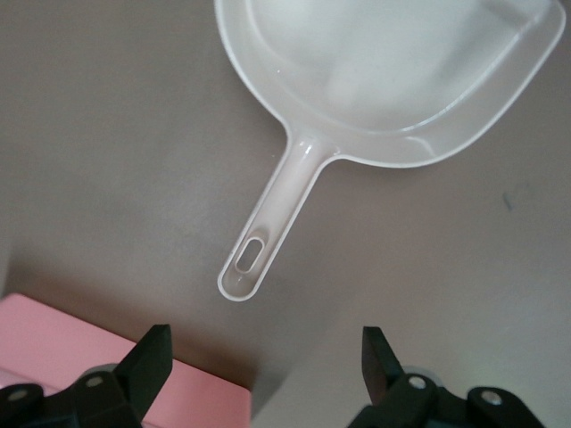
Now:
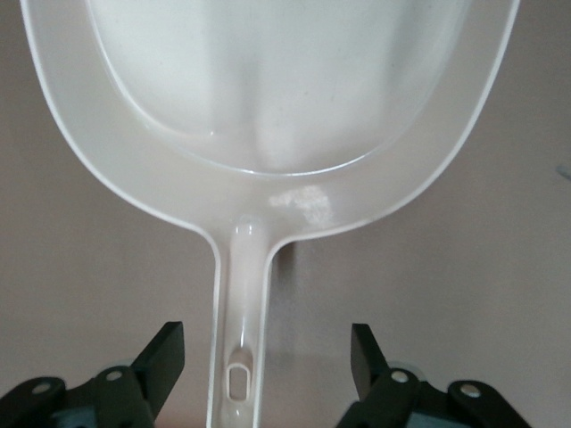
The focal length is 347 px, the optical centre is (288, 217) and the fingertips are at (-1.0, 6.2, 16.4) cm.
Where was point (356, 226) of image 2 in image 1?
[384, 165]
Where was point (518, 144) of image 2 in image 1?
[490, 167]
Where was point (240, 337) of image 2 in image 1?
[265, 221]
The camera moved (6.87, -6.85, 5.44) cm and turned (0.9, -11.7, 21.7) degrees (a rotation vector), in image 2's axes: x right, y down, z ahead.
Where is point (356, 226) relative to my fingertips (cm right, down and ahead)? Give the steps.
Same point in image 1: (384, 165)
Lens distortion: small
With the camera's turn undone = (384, 165) rotated by (-0.9, 11.7, -21.7) degrees = (436, 119)
Parallax in y = 119 - 226 = -107 px
Pixels from centre = 119 - 217 = -98 px
Depth = (focal length * move down - pixels from centre * move ahead) / parallax = (347 * (-6.85) - (-98) * 5.44) / (-107) = (-2376.95 - (-533.12)) / (-107) = -1843.83 / (-107) = 17.2 cm
Right of the camera = (x - centre x) * depth / focal length = (356 - 288) * 17.2 / 347 = 3.4 cm
Down from the camera = (y - centre y) * depth / focal length = (226 - 217) * 17.2 / 347 = 0.4 cm
From the fingertips = (right, down, depth) - fingertips = (3.4, 0.4, 17.2) - (-1.0, 6.2, 16.4) = (4.4, -5.8, 0.8) cm
Between the fingers? no
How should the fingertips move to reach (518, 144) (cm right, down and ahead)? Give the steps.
Same point in image 1: (490, 167)
Lens distortion: small
With the camera's turn undone = (490, 167) rotated by (-0.9, 11.7, -21.7) degrees = (557, 69)
Parallax in y = 69 - 144 = -75 px
Pixels from centre = 69 - 217 = -148 px
Depth = (focal length * move down - pixels from centre * move ahead) / parallax = (347 * (-6.85) - (-148) * 5.44) / (-75) = (-2376.95 - (-805.12)) / (-75) = -1571.83 / (-75) = 21.0 cm
Right of the camera: about 14.1 cm
Down from the camera: about -4.5 cm
From the fingertips = (right, down, depth) - fingertips = (14.1, -4.5, 21.0) - (-1.0, 6.2, 16.4) = (15.1, -10.7, 4.6) cm
Between the fingers? no
